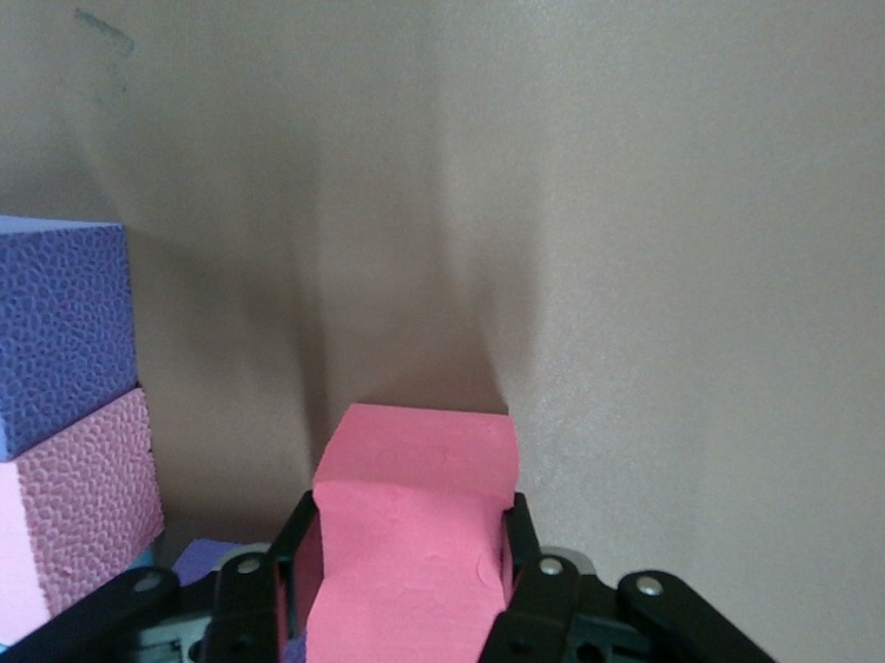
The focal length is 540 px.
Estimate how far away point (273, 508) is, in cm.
20.9
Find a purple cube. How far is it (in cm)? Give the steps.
Position in the image: (56, 325)
Endpoints: (69, 223), (69, 426)
Size in pixels = 426 − 223 = 203 px
Actual size ≈ 6.2 cm
Distance from the camera = focal length × actual size / size in pixels = 540 × 6.2 / 203 = 16.5 cm
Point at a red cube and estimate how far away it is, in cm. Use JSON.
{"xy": [415, 442], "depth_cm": 16.2}
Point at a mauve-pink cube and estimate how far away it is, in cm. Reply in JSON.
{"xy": [69, 504], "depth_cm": 16.2}
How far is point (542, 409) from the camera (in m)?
0.197
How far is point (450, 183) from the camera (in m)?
0.179
